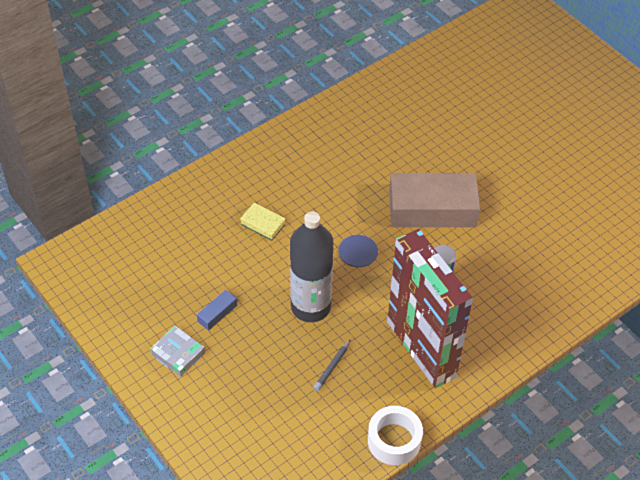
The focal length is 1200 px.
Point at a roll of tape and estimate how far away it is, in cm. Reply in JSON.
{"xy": [399, 419], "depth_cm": 241.5}
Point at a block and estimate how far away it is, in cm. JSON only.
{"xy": [216, 310], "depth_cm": 255.4}
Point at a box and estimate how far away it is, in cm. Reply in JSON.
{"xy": [428, 308], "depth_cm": 233.8}
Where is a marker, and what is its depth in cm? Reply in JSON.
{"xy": [331, 367], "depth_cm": 249.6}
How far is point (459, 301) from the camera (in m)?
2.255
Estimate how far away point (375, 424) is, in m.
2.379
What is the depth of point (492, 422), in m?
3.474
